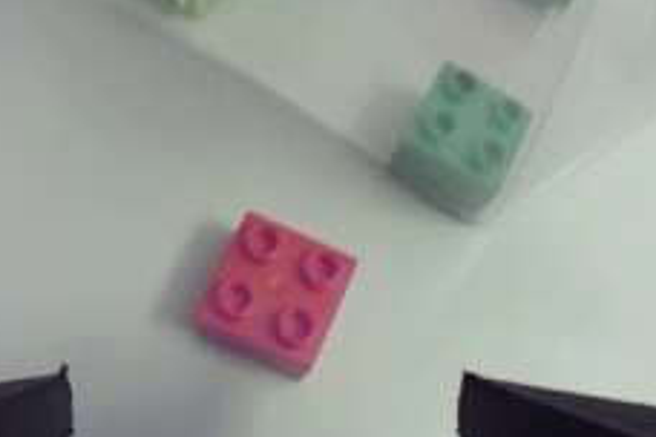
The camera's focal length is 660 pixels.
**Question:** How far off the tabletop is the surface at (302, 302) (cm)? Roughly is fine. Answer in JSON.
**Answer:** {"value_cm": 2}

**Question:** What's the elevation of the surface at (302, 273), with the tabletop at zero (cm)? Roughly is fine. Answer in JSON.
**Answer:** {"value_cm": 2}

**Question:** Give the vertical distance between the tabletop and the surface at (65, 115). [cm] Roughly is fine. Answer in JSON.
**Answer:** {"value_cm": 0}

